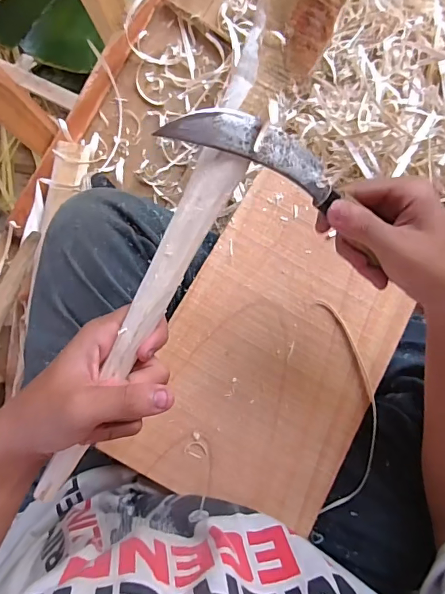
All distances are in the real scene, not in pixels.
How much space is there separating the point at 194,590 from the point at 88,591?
67 mm

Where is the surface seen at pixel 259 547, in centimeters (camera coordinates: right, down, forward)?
(2.9, 19.6, 34.4)

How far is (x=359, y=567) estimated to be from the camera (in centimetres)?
40.7

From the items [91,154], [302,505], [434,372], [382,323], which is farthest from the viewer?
[91,154]

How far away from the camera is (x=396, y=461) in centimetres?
40.3

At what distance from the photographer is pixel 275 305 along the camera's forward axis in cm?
42.5

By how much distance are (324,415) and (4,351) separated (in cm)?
46.3

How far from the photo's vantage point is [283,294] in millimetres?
427

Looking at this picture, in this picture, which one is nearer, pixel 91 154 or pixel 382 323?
pixel 382 323

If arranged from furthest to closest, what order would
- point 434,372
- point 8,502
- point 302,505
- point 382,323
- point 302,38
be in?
point 382,323, point 302,505, point 434,372, point 8,502, point 302,38

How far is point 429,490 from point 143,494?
0.821 ft

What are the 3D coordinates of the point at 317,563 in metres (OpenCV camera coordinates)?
(0.069, 0.195, 0.322)

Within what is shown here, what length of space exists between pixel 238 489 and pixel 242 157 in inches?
11.21

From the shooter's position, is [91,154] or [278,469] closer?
[278,469]

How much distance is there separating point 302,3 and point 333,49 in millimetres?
399

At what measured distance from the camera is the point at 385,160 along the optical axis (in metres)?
0.564

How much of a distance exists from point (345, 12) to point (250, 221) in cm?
38.6

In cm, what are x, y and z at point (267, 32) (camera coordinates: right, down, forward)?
(2.6, -15.1, 25.1)

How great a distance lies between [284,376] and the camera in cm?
41.4

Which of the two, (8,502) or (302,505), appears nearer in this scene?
(8,502)

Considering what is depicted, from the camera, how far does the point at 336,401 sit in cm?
41.6

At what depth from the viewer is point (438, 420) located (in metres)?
0.349

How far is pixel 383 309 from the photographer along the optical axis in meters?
0.435
